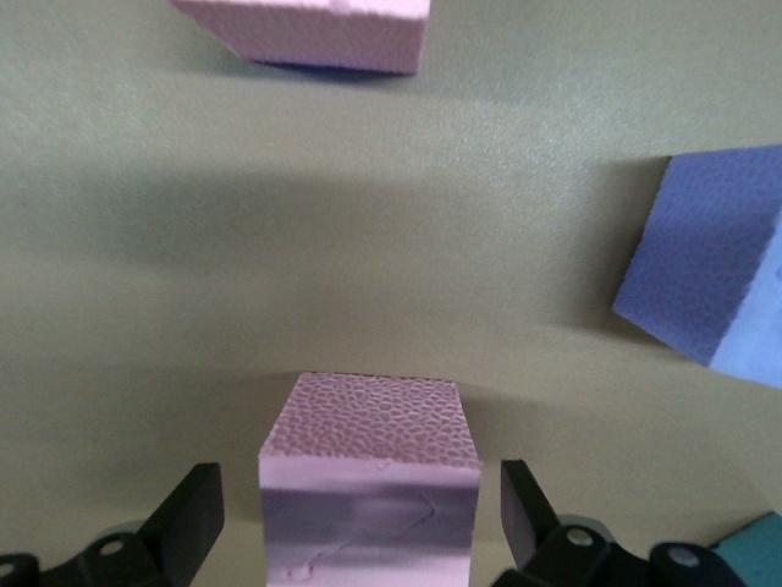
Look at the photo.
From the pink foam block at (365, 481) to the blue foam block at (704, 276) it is 11 cm.
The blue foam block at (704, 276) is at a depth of 13 cm.
